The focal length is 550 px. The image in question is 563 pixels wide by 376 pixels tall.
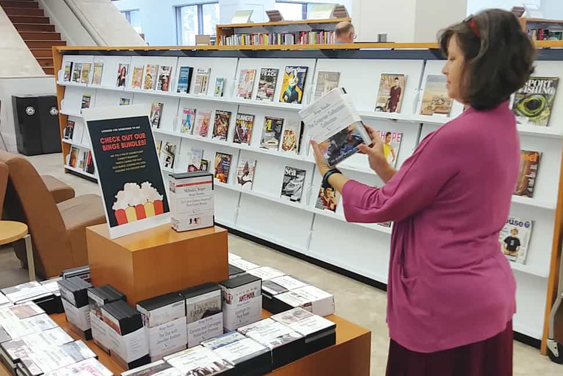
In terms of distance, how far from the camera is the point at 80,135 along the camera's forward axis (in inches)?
273

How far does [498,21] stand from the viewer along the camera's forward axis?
51.6 inches

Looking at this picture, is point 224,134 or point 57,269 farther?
point 224,134

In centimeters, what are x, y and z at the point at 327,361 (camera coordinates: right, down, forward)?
(16, 60, 191)

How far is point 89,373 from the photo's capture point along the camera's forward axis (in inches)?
63.9

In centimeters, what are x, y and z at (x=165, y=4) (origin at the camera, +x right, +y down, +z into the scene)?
(-361, -569, 1714)

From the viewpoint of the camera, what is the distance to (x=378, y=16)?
514 cm

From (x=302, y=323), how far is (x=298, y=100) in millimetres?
2404

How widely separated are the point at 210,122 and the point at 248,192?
2.63 ft

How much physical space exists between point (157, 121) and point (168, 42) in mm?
12455

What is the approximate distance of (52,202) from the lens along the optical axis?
355cm

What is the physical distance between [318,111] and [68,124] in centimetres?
618

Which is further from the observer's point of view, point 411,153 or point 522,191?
point 411,153

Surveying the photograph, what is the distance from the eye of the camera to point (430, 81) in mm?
3312

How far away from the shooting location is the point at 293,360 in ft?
5.95

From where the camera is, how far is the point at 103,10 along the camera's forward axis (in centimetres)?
1124

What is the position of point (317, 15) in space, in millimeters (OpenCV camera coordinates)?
(609, -2893, 9273)

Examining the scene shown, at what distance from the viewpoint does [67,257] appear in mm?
3707

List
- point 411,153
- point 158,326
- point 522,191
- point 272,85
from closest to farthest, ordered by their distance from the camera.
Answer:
point 158,326 → point 522,191 → point 411,153 → point 272,85

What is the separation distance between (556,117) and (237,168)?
103 inches

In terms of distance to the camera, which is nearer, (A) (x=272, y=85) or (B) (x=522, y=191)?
(B) (x=522, y=191)

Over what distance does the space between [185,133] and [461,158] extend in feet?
13.3

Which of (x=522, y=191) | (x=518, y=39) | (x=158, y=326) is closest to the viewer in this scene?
(x=518, y=39)
